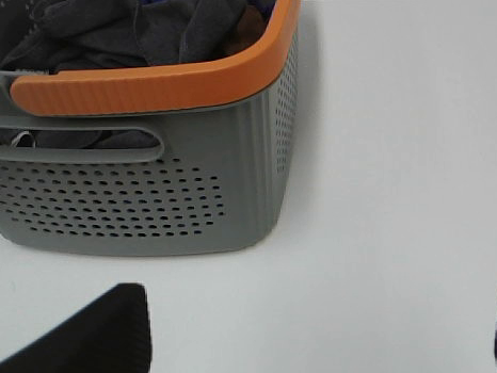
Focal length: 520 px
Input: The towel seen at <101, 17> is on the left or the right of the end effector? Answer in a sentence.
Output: Measured against the claw, the towel seen at <101, 17> lies left.
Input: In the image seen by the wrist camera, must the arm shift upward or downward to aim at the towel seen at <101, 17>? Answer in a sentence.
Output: To point right at the towel seen at <101, 17>, the image-frame shift for the gripper is up.
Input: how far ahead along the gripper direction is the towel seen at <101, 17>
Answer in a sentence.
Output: The approach depth from the fingertips to the towel seen at <101, 17> is about 0.379 m.
